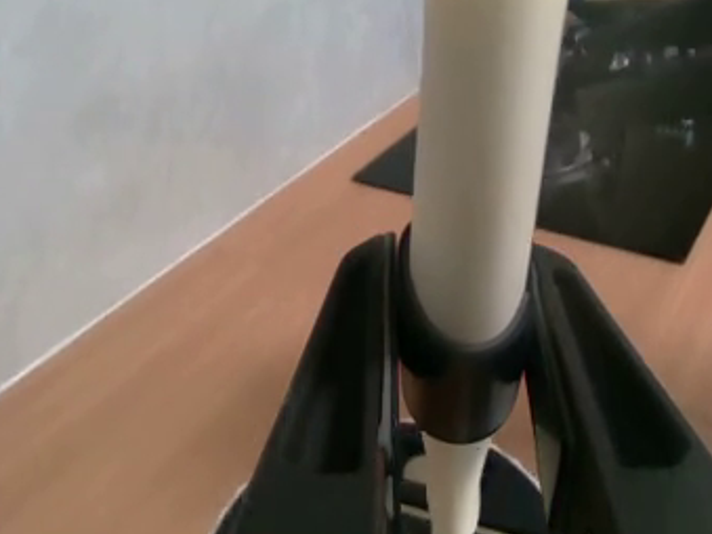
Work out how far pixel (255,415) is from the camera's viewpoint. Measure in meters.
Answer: 0.584 m
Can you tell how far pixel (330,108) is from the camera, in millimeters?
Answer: 884 mm
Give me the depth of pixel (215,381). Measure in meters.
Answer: 0.624 m
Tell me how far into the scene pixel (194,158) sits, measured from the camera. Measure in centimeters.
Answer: 75.3 cm
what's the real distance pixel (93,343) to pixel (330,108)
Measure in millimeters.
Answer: 409 mm
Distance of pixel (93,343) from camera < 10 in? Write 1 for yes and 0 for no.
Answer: 0
